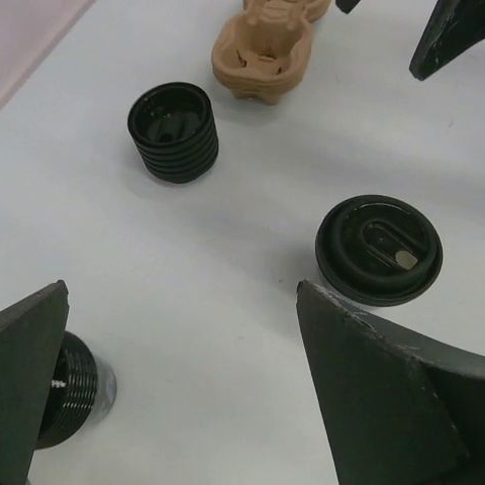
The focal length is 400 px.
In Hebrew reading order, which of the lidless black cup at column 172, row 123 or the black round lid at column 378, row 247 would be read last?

the lidless black cup

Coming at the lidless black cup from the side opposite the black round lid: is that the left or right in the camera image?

left

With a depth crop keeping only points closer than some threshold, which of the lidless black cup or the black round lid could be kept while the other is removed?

the black round lid

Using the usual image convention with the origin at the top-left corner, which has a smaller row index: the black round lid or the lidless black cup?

the lidless black cup

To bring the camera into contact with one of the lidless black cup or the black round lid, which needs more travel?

the lidless black cup

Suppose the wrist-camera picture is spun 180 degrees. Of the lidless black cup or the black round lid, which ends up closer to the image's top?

the black round lid

